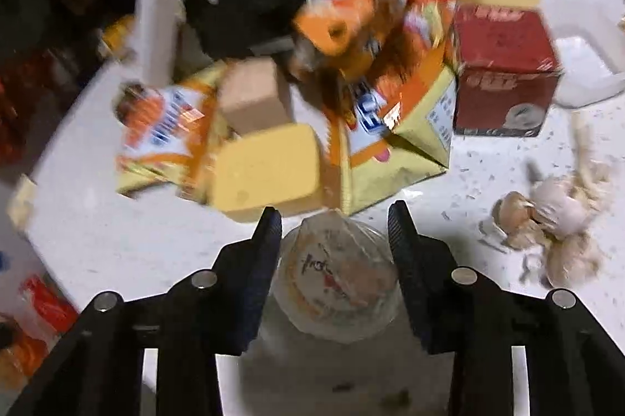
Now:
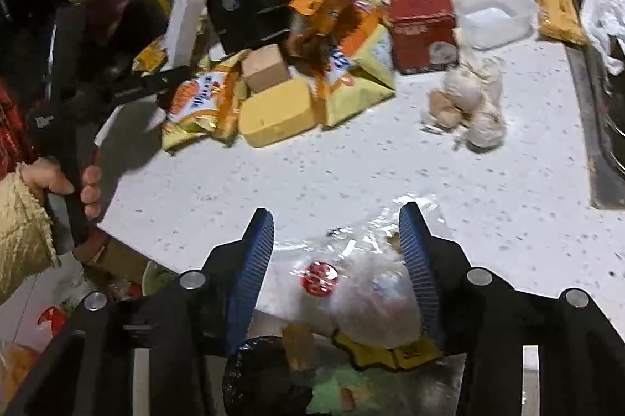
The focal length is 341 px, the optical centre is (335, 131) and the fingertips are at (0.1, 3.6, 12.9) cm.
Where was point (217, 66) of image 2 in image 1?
[191, 78]
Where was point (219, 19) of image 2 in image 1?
[201, 8]
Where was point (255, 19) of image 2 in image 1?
[246, 16]
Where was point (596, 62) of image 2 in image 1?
out of view
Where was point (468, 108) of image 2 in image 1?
[560, 236]
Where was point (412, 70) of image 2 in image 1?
[473, 130]
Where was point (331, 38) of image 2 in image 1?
[361, 78]
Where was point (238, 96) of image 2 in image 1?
[217, 133]
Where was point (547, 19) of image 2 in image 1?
out of view
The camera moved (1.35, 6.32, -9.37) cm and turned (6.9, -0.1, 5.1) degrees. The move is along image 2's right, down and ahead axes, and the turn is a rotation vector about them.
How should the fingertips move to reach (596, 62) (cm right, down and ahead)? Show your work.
Match in image 1: out of view, so can't triangulate
Depth ~ 21.3 cm
Right of the camera ~ 21.2 cm
Down from the camera ~ -5.7 cm
From the fingertips = (right, down, depth) - fingertips = (21.2, -5.7, 21.3) - (0.1, 3.6, 12.9) = (21.1, -9.3, 8.4) cm
Is that point where the fingertips would close? no
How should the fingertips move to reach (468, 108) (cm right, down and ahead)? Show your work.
Match in image 1: (560, 236)
Lens distortion: too large to triangulate
Depth ~ 20.2 cm
Right of the camera ~ 8.3 cm
Down from the camera ~ -1.5 cm
From the fingertips = (right, down, depth) - fingertips = (8.3, -1.5, 20.2) - (0.1, 3.6, 12.9) = (8.2, -5.1, 7.3) cm
Is that point where the fingertips would close? no
